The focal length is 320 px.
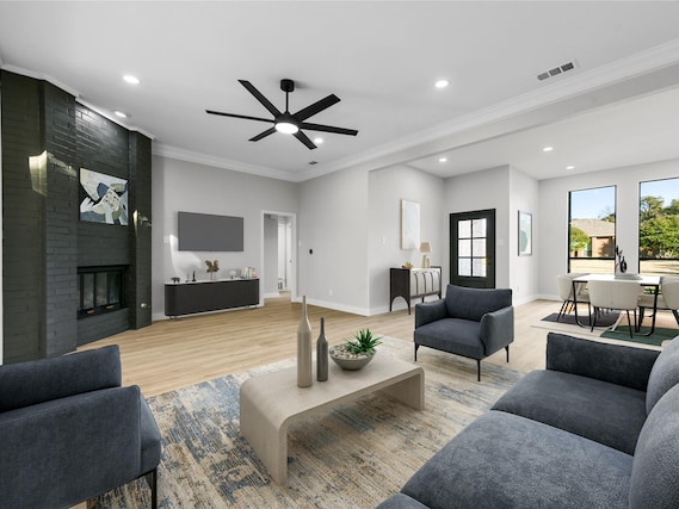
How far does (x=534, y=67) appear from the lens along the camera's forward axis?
3056mm

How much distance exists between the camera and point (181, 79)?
11.1 ft

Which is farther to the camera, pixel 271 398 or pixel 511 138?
pixel 511 138

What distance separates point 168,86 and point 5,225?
6.96ft

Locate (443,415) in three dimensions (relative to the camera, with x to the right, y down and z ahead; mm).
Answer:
(737, 1141, 2255)

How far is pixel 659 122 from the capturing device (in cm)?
427

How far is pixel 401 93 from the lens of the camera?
3613 millimetres

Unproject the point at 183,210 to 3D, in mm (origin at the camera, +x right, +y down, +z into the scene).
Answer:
(-2766, -783, 5739)

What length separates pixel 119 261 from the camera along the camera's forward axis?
15.6ft

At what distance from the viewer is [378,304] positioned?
601 cm

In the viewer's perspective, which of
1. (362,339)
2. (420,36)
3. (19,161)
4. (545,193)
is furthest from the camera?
(545,193)

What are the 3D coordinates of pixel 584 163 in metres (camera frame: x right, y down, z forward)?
(4.84, -1.79, 6.23)

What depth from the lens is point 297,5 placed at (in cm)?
236

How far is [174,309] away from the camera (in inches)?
211

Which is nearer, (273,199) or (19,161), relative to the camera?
(19,161)

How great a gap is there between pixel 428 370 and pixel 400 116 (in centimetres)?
314

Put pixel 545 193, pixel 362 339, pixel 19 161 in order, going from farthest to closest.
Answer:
pixel 545 193 > pixel 19 161 > pixel 362 339

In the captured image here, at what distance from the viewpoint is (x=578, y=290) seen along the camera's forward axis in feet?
17.9

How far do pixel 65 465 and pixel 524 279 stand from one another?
7730 mm

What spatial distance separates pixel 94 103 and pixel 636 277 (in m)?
7.86

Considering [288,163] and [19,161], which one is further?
[288,163]

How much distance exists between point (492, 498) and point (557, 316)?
5.71m

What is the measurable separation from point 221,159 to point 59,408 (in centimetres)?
567
